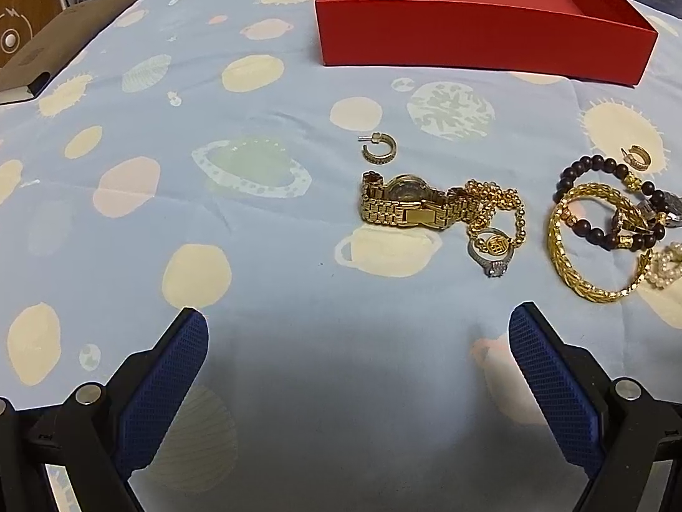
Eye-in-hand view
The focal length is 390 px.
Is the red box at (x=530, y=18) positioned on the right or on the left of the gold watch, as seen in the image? Right.
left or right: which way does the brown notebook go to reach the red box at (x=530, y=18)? Right.
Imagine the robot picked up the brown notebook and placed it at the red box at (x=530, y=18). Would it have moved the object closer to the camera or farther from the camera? Closer.
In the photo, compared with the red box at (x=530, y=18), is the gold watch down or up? Down.
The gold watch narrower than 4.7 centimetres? Yes.
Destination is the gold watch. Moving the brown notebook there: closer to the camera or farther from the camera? Closer.
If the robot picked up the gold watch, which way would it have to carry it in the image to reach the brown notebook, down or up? Up.
